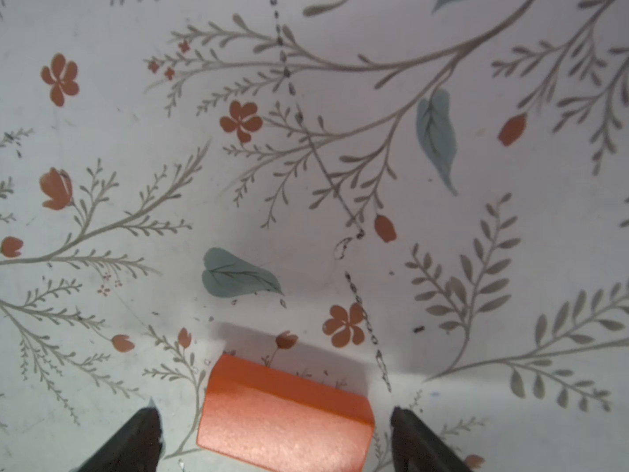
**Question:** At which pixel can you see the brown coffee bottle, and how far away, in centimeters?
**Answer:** not visible

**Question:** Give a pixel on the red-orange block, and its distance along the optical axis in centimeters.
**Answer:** (284, 436), 10.6 centimetres

